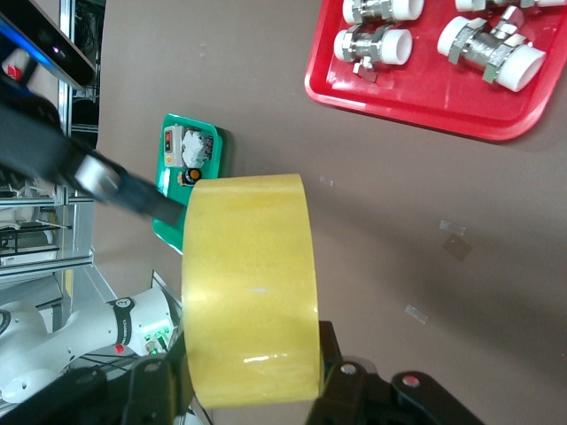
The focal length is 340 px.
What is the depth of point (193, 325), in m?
0.147
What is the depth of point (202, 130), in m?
0.771
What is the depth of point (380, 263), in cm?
50.6
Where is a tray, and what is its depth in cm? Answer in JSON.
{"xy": [434, 93], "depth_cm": 43.4}
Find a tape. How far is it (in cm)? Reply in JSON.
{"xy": [251, 316], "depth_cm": 14.7}
